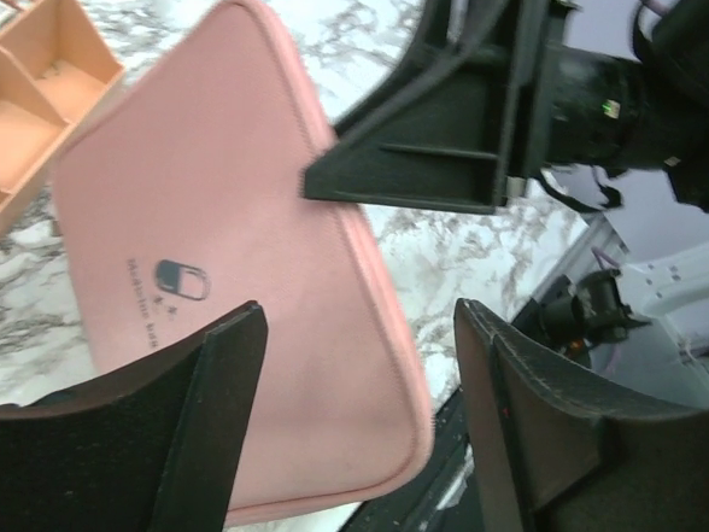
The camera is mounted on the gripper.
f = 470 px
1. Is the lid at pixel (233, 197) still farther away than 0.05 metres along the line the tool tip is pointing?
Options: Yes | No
Yes
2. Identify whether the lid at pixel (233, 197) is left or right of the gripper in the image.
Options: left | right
left
